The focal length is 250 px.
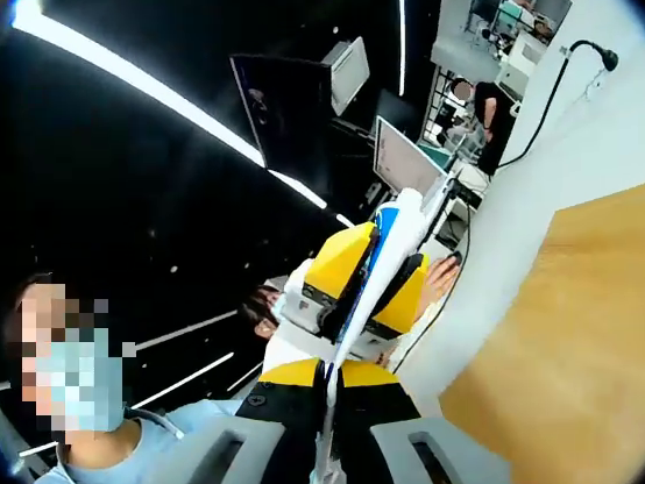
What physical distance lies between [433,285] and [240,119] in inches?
107.50

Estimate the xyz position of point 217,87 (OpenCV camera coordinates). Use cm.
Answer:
(-108.3, -158.2, 199.7)

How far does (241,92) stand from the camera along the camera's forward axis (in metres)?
0.70

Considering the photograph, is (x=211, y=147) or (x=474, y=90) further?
(x=211, y=147)

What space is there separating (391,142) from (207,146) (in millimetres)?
2327

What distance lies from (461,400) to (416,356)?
0.25m

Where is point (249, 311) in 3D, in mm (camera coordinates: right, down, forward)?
(-221, 209, 705)

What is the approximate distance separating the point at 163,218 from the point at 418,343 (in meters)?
2.76

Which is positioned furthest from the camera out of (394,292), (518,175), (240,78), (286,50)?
(286,50)

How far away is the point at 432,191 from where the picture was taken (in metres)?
0.64

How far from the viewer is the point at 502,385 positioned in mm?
110

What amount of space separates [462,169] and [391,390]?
198.4 centimetres

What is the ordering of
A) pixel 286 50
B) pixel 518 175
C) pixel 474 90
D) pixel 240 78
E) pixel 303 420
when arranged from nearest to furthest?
1. pixel 303 420
2. pixel 518 175
3. pixel 240 78
4. pixel 474 90
5. pixel 286 50

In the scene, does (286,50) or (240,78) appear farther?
(286,50)

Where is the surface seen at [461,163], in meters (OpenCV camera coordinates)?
(1.071, -0.619, 1.626)

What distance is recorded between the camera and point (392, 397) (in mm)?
68

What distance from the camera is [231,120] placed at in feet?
7.75

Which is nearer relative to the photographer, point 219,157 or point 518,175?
point 518,175

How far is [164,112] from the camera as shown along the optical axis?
5.475 feet

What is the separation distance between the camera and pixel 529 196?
282mm

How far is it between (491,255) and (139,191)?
8.687 feet

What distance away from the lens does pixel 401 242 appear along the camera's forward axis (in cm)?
8.2

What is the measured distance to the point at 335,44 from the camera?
2508mm
